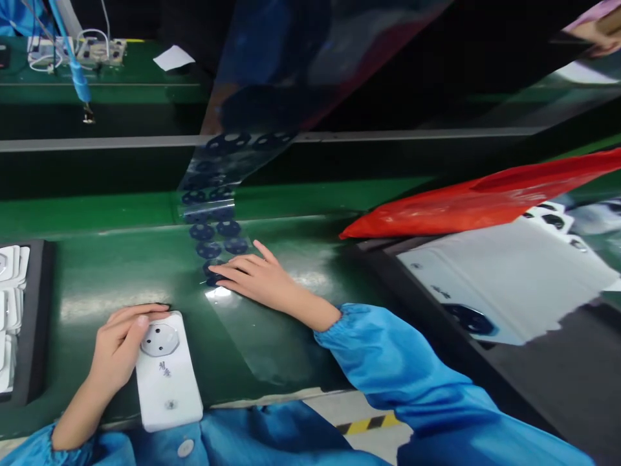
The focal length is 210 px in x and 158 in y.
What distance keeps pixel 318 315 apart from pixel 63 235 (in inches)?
18.45

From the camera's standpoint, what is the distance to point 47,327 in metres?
0.159

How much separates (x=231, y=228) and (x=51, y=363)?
41.9 centimetres

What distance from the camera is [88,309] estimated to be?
0.206 metres

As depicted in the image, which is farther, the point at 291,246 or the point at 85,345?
the point at 291,246

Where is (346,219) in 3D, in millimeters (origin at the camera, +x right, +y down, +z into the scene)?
(70, -40, 575)

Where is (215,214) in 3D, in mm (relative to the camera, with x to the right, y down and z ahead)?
(-174, -52, 402)

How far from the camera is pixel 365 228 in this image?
495 mm

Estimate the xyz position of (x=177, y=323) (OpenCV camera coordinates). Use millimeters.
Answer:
(-170, 175, 248)

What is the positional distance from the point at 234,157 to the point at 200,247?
0.217 m

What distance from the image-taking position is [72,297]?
0.197 meters

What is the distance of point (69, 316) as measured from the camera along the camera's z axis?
0.186 meters

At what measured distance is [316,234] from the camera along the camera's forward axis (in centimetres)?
51.7

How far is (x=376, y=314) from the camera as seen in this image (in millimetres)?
370

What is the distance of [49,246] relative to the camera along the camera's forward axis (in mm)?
188

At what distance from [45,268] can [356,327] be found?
487 mm

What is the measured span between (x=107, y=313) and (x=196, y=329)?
0.152 metres

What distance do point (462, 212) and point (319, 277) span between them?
24.6cm

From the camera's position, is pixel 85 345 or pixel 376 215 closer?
pixel 85 345

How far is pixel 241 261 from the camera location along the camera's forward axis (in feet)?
1.097
